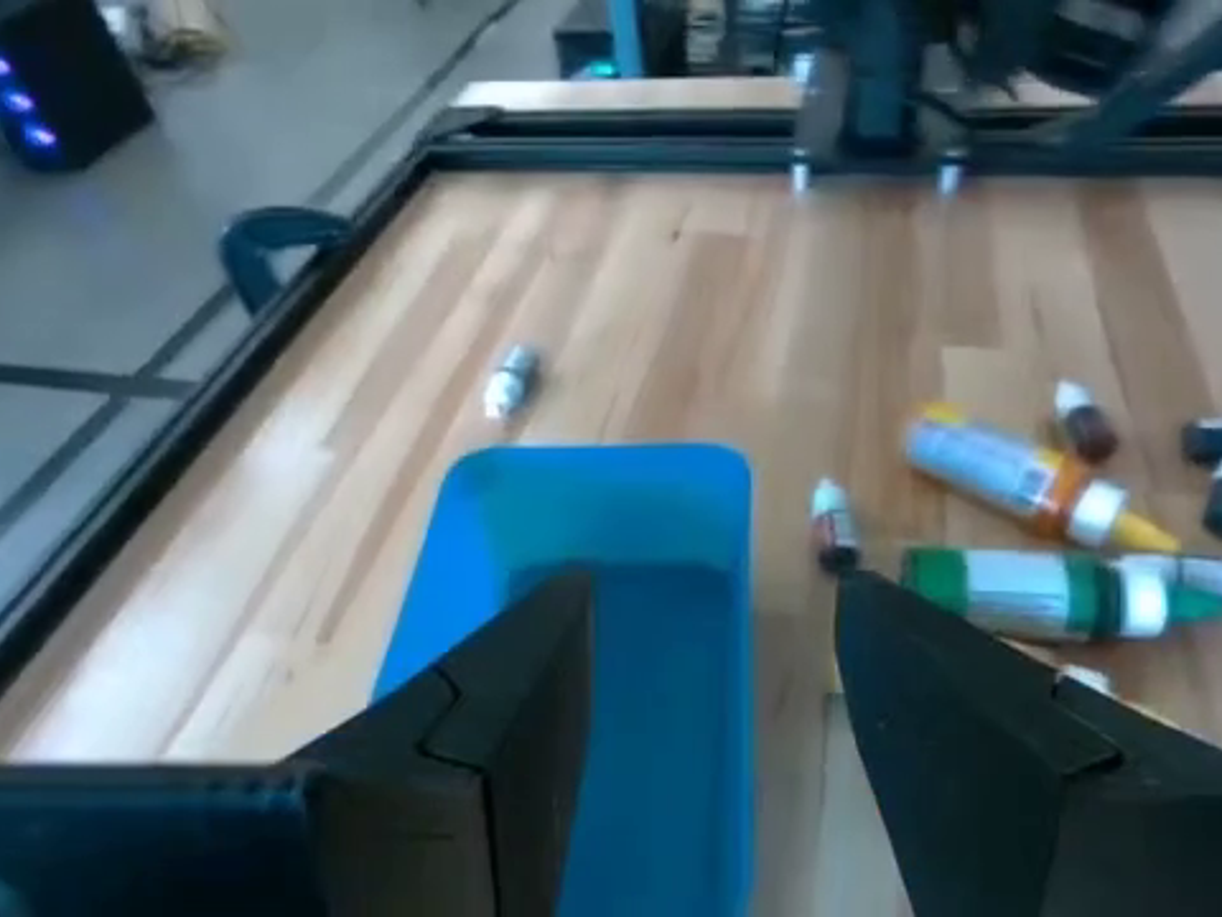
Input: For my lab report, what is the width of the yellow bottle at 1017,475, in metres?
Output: 0.034 metres
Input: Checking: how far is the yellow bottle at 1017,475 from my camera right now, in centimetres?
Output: 36.3 centimetres
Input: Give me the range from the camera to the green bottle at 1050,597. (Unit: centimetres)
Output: 31.3 centimetres
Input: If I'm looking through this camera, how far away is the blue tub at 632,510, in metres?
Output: 0.361 metres
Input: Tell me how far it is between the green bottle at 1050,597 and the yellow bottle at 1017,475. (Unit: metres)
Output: 0.069 metres
